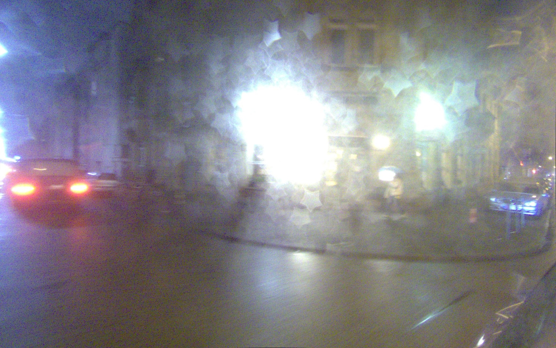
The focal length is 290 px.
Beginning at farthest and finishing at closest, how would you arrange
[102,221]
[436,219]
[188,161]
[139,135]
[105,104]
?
[105,104] > [139,135] > [188,161] > [436,219] > [102,221]

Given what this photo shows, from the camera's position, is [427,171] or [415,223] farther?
[427,171]

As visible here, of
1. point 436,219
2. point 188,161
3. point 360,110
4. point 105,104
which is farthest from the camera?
point 105,104

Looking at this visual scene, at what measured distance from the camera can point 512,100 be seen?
5325 centimetres

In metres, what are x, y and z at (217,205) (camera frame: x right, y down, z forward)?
(-2.39, 1.39, 12.06)

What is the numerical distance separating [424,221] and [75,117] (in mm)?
46729

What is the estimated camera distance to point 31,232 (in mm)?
6991

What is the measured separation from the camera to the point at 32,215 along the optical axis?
949 centimetres

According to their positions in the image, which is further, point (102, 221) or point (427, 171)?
point (427, 171)

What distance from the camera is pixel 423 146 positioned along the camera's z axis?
533 inches

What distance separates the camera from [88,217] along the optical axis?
934 centimetres

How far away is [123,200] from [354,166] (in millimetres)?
11044

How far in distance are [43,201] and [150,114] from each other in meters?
13.2

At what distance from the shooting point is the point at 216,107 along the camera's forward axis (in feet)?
51.1

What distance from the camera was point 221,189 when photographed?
49.5ft

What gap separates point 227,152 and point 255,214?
5.69 meters

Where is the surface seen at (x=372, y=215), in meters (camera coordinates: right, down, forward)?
(3.41, 1.49, 10.02)

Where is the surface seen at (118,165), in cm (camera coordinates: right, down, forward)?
(-1491, -44, 2747)

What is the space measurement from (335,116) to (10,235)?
10.5m

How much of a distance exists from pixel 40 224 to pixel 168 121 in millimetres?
12628

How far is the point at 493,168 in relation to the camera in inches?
993

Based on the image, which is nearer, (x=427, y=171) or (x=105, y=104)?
(x=427, y=171)

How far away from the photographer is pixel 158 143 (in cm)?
2135
